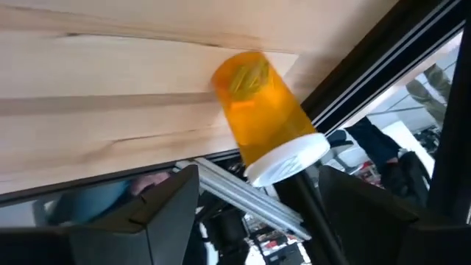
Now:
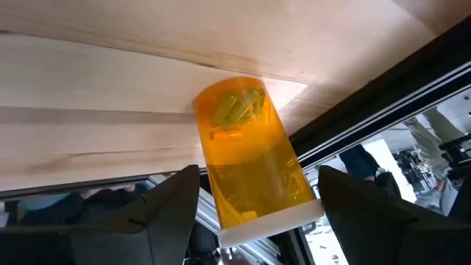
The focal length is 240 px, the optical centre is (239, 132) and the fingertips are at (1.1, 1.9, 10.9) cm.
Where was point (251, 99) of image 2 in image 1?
[257, 70]
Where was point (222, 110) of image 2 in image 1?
[235, 82]
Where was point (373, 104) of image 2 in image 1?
[360, 65]
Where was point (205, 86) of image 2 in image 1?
[217, 65]
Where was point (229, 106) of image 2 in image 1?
[241, 78]
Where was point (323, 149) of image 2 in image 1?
[330, 115]
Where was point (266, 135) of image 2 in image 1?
[277, 100]
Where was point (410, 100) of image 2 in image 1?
[392, 57]
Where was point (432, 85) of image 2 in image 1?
[408, 37]
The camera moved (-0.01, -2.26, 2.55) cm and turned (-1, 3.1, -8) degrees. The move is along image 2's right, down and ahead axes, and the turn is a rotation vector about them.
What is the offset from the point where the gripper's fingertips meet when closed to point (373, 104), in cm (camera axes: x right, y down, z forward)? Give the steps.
Match in image 1: (360, 65)
Lens distortion: small
With the camera's turn undone = (360, 65) rotated by (1, -3.1, 8) degrees = (353, 79)
Shift in y = 79 - 104 = -25 px
Pixels from centre = 79 - 132 = -53 px
Depth = (focal length * move down - pixels from centre * move ahead) / shift = (240 * (-2.26) - (-53) * 2.55) / (-25) = (-542.4 - (-135.15)) / (-25) = -407.25 / (-25) = 16.3 cm
Right of the camera = (x - centre x) * depth / focal length = (373 - 239) * 16.3 / 240 = 9.1 cm
Down from the camera = (y - centre y) * depth / focal length = (104 - 132) * 16.3 / 240 = -1.9 cm
From the fingertips = (right, down, depth) - fingertips = (9.1, -1.9, 16.3) - (1.1, 1.9, 10.9) = (8.0, -3.8, 5.4) cm
Would closing now pinch that exact spot? no
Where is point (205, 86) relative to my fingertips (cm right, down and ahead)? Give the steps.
Match in image 1: (217, 65)
Lens distortion: small
With the camera's turn undone = (217, 65) rotated by (1, -3.1, 8) degrees = (214, 57)
Shift in y = 57 - 86 = -29 px
Pixels from centre = 57 - 132 = -75 px
Depth = (focal length * move down - pixels from centre * move ahead) / shift = (240 * (-2.26) - (-75) * 2.55) / (-29) = (-542.4 - (-191.25)) / (-29) = -351.15 / (-29) = 12.1 cm
Right of the camera = (x - centre x) * depth / focal length = (205 - 239) * 12.1 / 240 = -1.7 cm
Down from the camera = (y - centre y) * depth / focal length = (86 - 132) * 12.1 / 240 = -2.3 cm
From the fingertips = (right, down, depth) - fingertips = (-1.7, -2.3, 12.1) - (1.1, 1.9, 10.9) = (-2.8, -4.2, 1.2) cm
Would closing now pinch that exact spot? no
